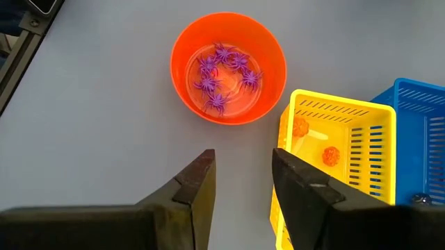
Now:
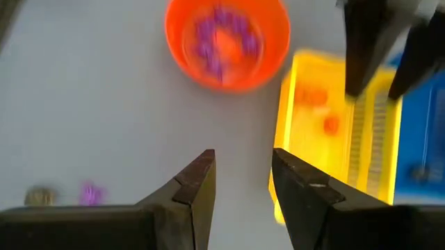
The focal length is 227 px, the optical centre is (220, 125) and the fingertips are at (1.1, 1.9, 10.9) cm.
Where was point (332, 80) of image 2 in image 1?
[329, 113]
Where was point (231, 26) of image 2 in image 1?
[232, 65]
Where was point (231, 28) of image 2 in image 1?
[232, 66]
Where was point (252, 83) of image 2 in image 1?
[253, 117]
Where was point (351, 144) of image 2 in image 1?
[350, 172]
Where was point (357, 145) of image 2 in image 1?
[355, 173]
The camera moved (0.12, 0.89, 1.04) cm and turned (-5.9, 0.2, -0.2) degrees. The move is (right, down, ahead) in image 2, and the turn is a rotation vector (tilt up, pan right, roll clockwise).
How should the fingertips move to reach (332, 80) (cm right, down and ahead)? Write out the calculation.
Match in image 1: (329, 113)
Lens distortion: small
Corrected for the turn = (329, 113) rotated by (5.9, -0.2, 0.2) degrees = (329, 90)
Parallax in y = 90 - 80 = 10 px
Pixels from centre = 90 - 125 = -35 px
Depth = (focal length * move down - pixels from centre * move ahead) / parallax = (227 * 0.89 - (-35) * 1.04) / 10 = (202.03 - (-36.4)) / 10 = 238.43 / 10 = 23.8 cm
Right of the camera = (x - centre x) * depth / focal length = (332 - 220) * 23.8 / 227 = 11.7 cm
Down from the camera = (y - centre y) * depth / focal length = (80 - 125) * 23.8 / 227 = -4.7 cm
Offset = (right, down, depth) - fingertips = (11.7, -4.7, 23.8) - (1.1, 1.9, 10.9) = (10.6, -6.6, 12.9) cm
Would closing now pinch that exact spot? no
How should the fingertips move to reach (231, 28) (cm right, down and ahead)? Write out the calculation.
Match in image 1: (232, 66)
Lens distortion: small
Corrected for the turn = (232, 66) rotated by (5.9, -0.2, 0.2) degrees = (232, 40)
Parallax in y = 40 - 28 = 12 px
Pixels from centre = 40 - 125 = -85 px
Depth = (focal length * move down - pixels from centre * move ahead) / parallax = (227 * 0.89 - (-85) * 1.04) / 12 = (202.03 - (-88.4)) / 12 = 290.43 / 12 = 24.2 cm
Right of the camera: about 1.2 cm
Down from the camera: about -10.5 cm
Offset = (right, down, depth) - fingertips = (1.2, -10.5, 24.2) - (1.1, 1.9, 10.9) = (0.1, -12.4, 13.3) cm
Would closing now pinch that exact spot? no
